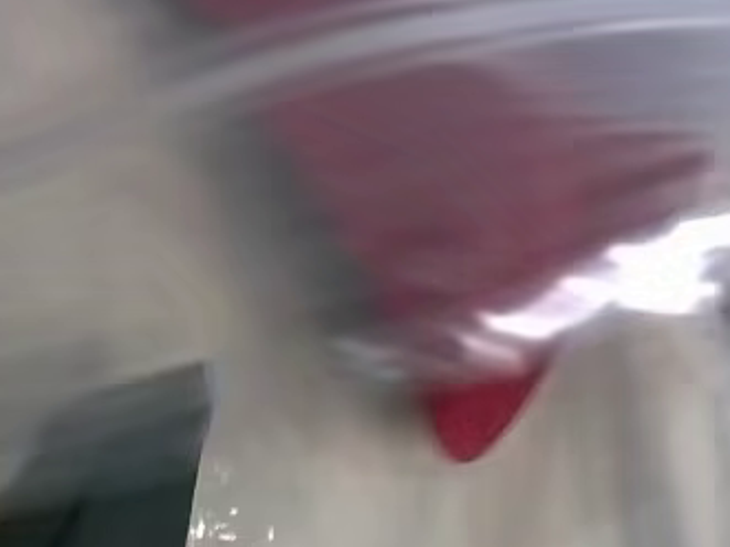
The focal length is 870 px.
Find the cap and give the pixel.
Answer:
(468, 151)

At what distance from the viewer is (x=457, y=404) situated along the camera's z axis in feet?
0.494

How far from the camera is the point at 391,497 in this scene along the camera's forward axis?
147 millimetres

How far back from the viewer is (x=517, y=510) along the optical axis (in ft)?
0.522

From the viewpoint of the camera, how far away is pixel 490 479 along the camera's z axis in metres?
0.156

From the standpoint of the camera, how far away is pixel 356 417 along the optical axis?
0.481 feet
